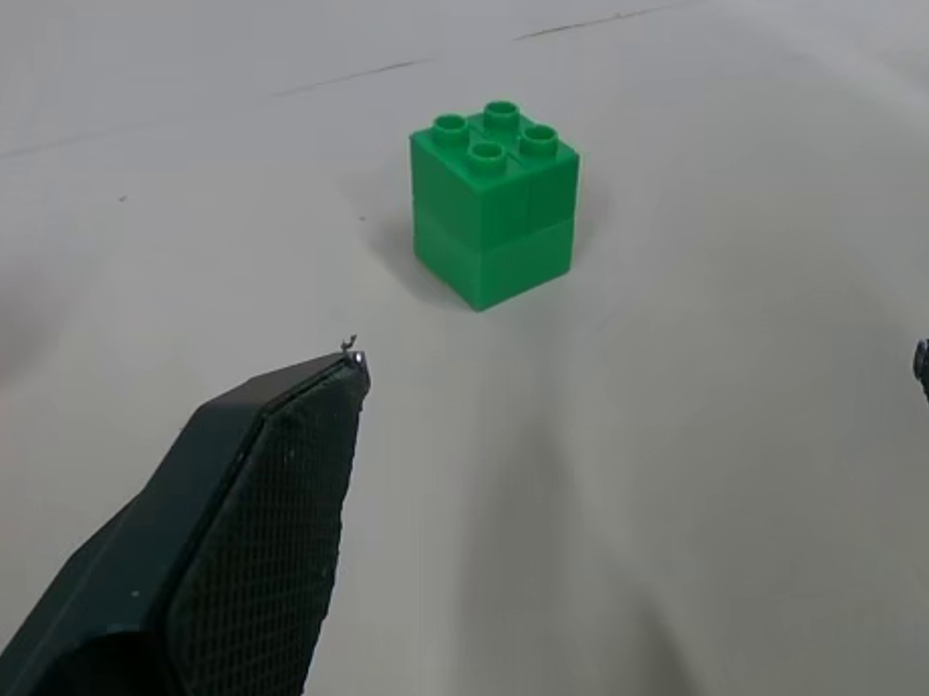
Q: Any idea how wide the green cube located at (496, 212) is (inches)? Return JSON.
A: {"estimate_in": 1.7}
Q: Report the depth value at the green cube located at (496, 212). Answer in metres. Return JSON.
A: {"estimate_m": 0.186}
